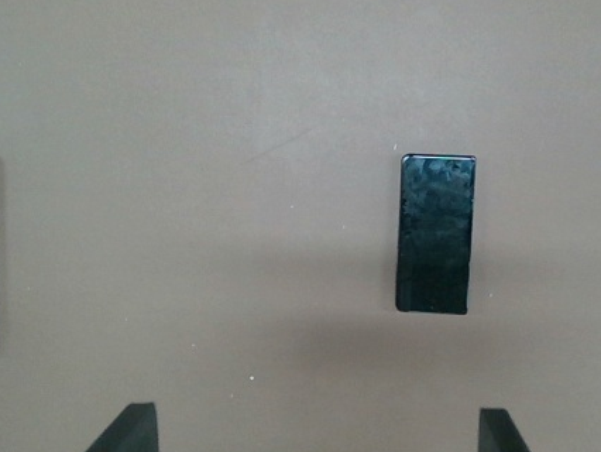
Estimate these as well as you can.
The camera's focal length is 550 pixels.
Q1. How far back from the lens is the spot at pixel <546, 164>? (Unit: centimeters) Number only.
A1. 51.2

Q2. How far back from the lens is the spot at pixel <146, 185>? (Unit: centimeters) Number only.
A2. 56.3

Q3. How far back from the lens is the spot at pixel <581, 113>? (Unit: centimeters) Number only.
A3. 50.2

Q4. How far back from the lens is the spot at pixel <216, 116>? (Unit: centimeters) Number only.
A4. 54.7

Q5. How far back from the lens is the spot at pixel <185, 151>? (Unit: centimeters) Number only.
A5. 55.4

Q6. How far back from the lens is the spot at pixel <342, 126>? (Unit: centimeters) Number only.
A6. 53.3

